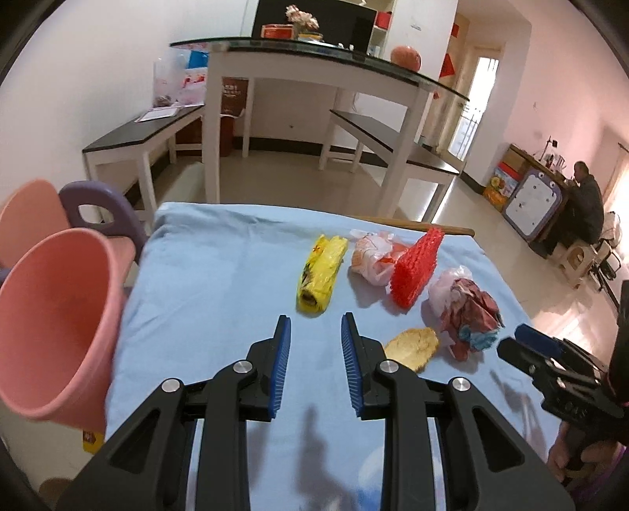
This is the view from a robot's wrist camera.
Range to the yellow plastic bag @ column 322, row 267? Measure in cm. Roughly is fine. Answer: about 23 cm
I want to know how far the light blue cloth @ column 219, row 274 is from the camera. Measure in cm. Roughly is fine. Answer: about 22 cm
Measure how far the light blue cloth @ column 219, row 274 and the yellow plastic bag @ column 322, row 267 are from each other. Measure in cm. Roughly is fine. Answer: about 10 cm
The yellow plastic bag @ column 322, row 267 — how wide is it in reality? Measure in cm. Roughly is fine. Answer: about 3 cm
